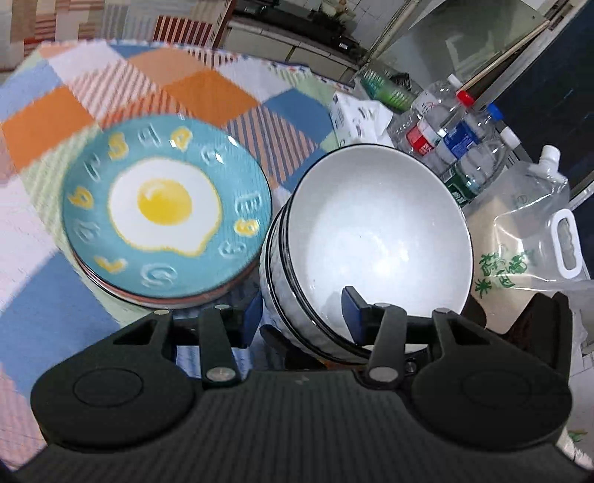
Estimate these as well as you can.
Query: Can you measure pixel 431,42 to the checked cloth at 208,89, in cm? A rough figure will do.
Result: about 197 cm
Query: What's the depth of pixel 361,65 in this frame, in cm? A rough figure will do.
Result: about 117 cm
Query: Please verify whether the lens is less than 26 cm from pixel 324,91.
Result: no
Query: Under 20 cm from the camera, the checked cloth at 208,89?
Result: no
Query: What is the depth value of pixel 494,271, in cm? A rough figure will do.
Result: about 29 cm
